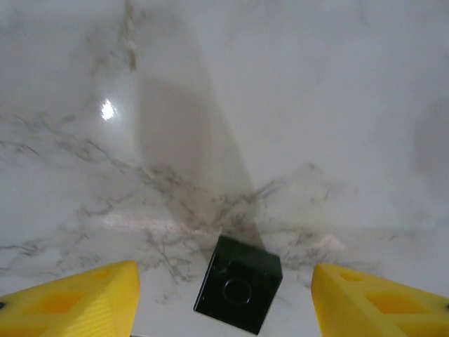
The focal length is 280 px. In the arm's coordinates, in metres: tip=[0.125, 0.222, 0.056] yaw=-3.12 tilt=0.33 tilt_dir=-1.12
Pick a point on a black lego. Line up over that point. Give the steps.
Black lego: pixel (238, 283)
Spot straight below the gripper: (236, 241)
Error right in the picture ≈ 0.003 m
Error up in the picture ≈ -0.016 m
Picture right, in the arm's axes = (cos(yaw), sin(yaw)) = (cos(-3.12), sin(-3.12)) = (-1.000, -0.022)
Picture up, in the arm's axes = (-sin(yaw), cos(yaw)) = (0.022, -1.000)
Move = error right * picture right + error up * picture up = 0.003 * (-1.000, -0.022) + (-0.016) * (0.022, -1.000) = (-0.003, 0.016) m
Goal = tip + move = (0.125, 0.222) + (-0.003, 0.016) = (0.122, 0.238) m
Length of the move = sqrt((-0.003)^2 + 0.016^2) = 0.016 m
Already lined up (within 0.02 m)? 0.016 < 0.02, so yes
